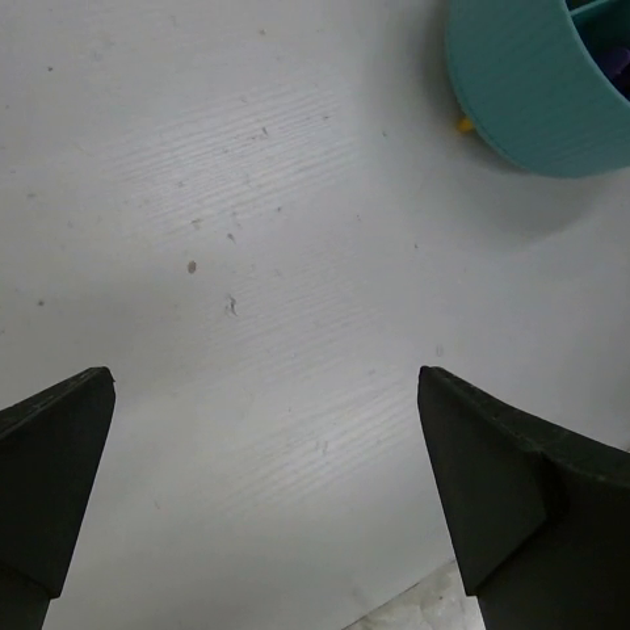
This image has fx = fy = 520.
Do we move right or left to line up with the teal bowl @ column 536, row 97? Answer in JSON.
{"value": "right"}
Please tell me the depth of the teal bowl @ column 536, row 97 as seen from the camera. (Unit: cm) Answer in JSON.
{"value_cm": 23.7}
